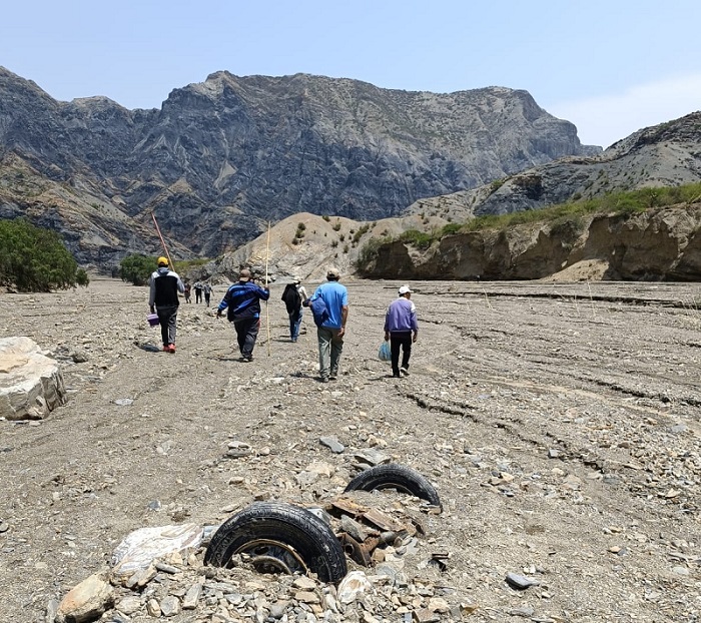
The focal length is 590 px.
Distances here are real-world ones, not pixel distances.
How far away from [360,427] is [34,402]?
447cm

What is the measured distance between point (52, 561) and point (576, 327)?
667 inches

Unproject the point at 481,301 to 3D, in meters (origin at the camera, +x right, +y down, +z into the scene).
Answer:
(6.54, -0.48, 29.48)

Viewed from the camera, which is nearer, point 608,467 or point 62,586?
point 62,586

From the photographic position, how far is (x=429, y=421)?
8.49 metres

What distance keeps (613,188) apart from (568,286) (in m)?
46.0

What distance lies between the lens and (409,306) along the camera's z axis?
431 inches

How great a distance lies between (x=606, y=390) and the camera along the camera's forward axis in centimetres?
1023

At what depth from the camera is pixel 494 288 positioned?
3569 centimetres

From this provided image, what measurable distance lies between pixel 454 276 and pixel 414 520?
46.7 m

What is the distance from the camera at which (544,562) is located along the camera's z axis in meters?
4.48

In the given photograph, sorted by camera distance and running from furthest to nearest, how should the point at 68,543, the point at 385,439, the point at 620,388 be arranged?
1. the point at 620,388
2. the point at 385,439
3. the point at 68,543

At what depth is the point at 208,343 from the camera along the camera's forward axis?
15.3m

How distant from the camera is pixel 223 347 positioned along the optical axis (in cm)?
1462

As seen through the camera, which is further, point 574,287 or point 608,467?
point 574,287

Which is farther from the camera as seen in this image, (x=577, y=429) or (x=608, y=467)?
(x=577, y=429)

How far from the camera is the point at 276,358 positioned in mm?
13258

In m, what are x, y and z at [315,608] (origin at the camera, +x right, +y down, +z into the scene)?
(-0.21, 1.76, 3.50)

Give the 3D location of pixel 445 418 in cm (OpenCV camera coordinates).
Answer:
(139, 157, 867)

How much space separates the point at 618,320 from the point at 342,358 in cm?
1054

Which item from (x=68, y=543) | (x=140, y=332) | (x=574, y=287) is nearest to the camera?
(x=68, y=543)

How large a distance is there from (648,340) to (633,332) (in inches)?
58.8

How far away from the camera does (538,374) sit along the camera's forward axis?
1182 cm
